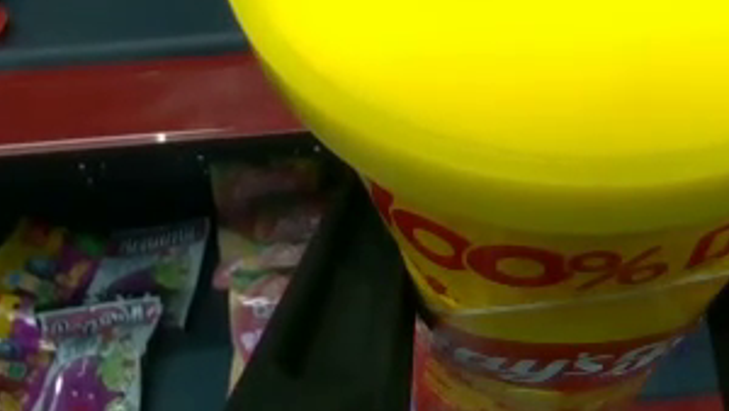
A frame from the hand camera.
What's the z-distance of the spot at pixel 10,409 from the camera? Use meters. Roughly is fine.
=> approximately 0.76 meters
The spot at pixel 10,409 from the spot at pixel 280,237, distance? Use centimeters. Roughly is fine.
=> approximately 28 centimeters
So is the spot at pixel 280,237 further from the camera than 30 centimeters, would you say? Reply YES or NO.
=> YES
